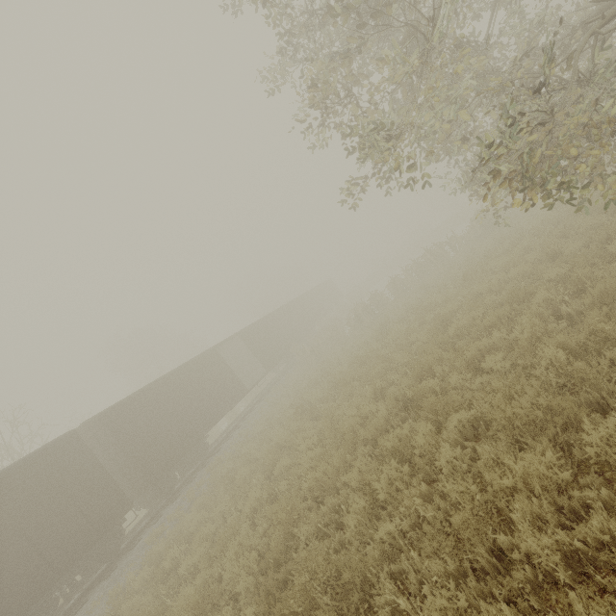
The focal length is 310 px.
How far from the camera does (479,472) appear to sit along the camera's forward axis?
442 cm

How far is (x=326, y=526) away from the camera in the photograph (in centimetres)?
595

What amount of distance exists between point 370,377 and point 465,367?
4.21 metres

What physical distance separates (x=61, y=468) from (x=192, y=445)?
5187mm

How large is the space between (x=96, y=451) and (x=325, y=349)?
1447 cm

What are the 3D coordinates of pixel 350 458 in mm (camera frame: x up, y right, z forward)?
(-3276, 932, 6699)

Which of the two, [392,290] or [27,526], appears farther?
[392,290]

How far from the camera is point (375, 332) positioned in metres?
15.1

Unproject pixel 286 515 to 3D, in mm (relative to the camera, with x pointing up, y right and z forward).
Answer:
(-4330, -452, 6430)

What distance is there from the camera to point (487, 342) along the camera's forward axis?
6758mm

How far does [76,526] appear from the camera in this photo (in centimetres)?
1009

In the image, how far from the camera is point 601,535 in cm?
269

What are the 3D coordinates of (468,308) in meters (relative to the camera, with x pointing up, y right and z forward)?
(-0.01, 4.91, 9.45)

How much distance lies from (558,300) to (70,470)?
15446mm

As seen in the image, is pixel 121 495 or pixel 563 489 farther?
pixel 121 495

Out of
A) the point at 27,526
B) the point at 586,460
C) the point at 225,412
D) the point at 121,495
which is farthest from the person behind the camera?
the point at 225,412

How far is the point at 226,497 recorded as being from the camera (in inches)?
409

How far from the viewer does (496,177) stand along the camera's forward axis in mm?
5273

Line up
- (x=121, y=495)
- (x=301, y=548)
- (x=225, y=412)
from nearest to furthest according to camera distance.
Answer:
(x=301, y=548)
(x=121, y=495)
(x=225, y=412)

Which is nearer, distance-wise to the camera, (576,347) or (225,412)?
(576,347)

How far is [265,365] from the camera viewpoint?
22.5 meters

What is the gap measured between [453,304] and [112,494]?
46.3ft

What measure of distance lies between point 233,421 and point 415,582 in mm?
18388
